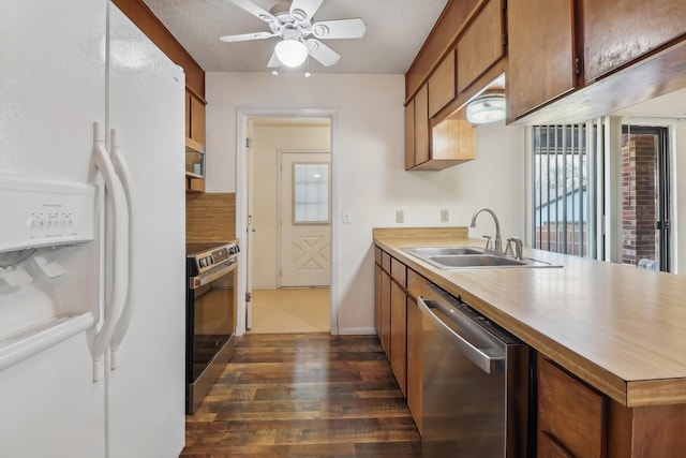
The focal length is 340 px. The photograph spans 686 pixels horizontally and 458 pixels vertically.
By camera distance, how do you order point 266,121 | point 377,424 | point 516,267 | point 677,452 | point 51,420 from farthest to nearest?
point 266,121 > point 377,424 > point 516,267 > point 51,420 > point 677,452

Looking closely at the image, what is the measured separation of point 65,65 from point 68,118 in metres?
0.12

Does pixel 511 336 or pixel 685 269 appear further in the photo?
pixel 685 269

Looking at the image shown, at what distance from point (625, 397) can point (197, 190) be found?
3.01 metres

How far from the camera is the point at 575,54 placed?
1072 millimetres

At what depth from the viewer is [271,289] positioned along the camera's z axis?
5.02 meters

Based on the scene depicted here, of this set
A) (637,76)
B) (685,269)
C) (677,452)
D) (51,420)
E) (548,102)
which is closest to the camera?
(677,452)

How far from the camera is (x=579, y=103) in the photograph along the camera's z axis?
4.01 ft

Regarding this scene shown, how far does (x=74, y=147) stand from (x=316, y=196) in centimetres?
430

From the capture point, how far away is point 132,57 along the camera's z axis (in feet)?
3.56

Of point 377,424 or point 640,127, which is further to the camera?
point 640,127

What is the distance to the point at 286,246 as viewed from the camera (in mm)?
5094

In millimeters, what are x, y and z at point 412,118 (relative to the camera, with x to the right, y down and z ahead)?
(584, -933, 2898)

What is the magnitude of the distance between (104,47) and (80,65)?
0.42ft

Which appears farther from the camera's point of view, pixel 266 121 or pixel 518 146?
pixel 266 121

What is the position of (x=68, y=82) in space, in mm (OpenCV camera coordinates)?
(-661, -353, 825)

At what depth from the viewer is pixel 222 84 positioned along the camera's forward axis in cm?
309

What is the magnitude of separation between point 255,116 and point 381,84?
1185 millimetres

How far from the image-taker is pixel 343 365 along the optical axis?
8.23 ft

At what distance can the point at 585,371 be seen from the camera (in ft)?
1.85

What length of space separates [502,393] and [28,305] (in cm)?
113

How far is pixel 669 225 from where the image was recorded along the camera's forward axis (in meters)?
2.57

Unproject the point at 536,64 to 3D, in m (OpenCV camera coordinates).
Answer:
(0.70, -0.60, 1.25)
